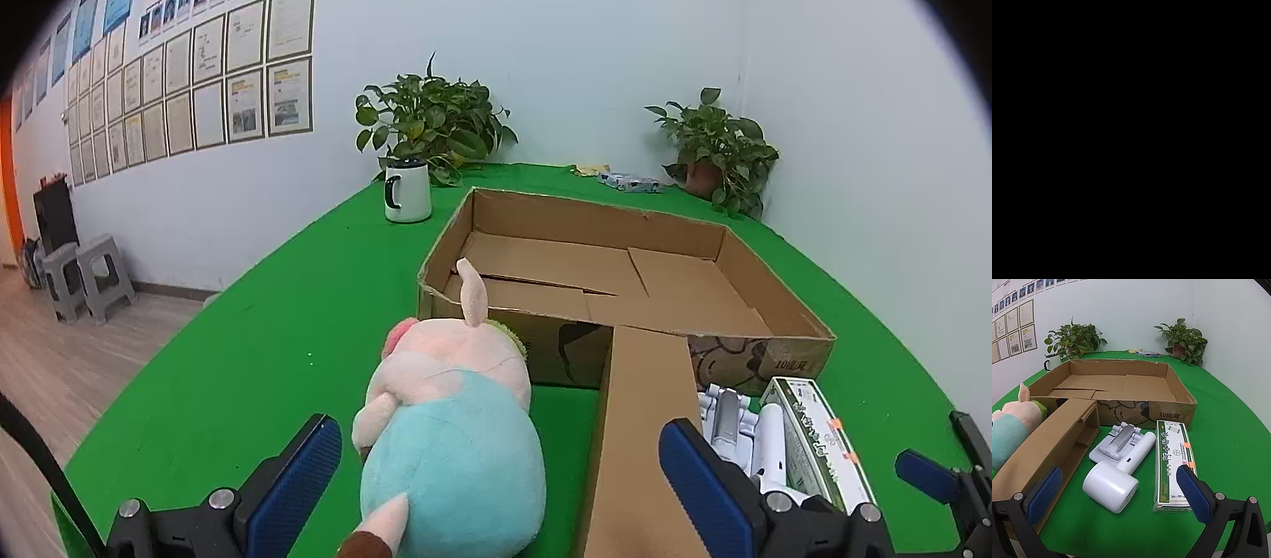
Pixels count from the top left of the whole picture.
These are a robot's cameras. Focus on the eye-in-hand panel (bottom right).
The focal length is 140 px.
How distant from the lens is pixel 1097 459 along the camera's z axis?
0.736ft

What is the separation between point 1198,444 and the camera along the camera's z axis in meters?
0.285

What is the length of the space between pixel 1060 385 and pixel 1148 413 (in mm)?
371

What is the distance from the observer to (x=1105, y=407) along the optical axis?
0.281 m

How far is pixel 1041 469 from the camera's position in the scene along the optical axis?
13.1 centimetres

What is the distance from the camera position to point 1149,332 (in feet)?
3.597

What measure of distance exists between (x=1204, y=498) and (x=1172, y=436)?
192 mm

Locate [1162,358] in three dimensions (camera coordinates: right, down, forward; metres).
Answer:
(0.255, -0.489, 1.039)

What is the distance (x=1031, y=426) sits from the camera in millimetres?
206

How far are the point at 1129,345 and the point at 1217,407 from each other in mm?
1027

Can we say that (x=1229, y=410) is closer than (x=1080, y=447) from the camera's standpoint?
No

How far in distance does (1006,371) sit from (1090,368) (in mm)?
1689

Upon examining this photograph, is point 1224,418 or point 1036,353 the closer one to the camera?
point 1224,418

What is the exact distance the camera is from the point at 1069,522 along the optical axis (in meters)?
0.142

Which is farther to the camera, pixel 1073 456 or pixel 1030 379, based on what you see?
pixel 1030 379

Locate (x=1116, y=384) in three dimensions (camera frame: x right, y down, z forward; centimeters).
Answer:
(-5.3, -12.1, 48.6)

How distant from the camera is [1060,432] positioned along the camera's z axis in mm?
176
